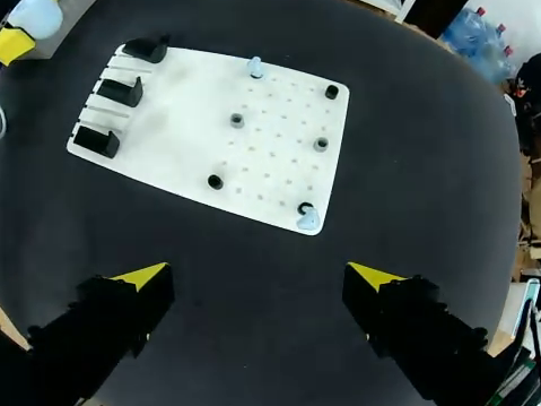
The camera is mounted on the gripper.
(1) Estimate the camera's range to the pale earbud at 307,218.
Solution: 0.176 m
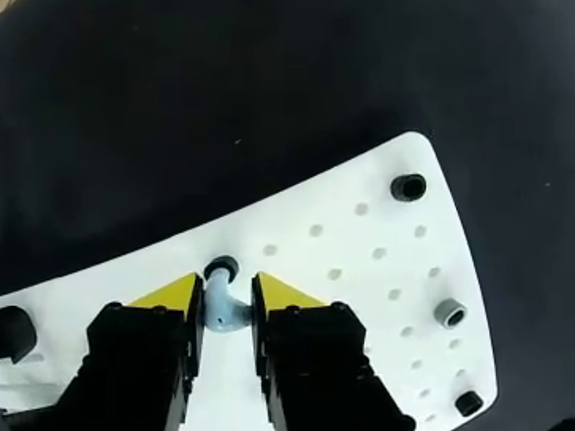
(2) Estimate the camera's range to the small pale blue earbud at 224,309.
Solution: 0.102 m
